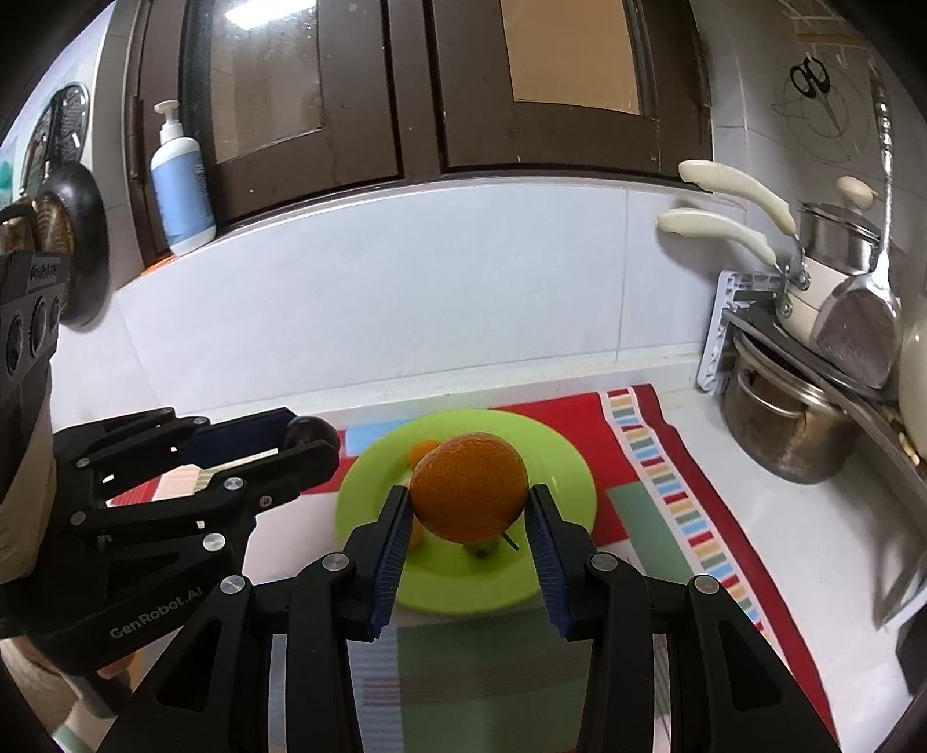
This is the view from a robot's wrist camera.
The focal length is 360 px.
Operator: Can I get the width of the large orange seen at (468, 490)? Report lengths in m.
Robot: 0.036 meters
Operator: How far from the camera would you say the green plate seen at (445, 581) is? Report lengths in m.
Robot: 0.227 meters
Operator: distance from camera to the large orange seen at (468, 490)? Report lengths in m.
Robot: 0.099 meters
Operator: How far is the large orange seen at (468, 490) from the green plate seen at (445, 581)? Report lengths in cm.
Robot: 16.5 centimeters
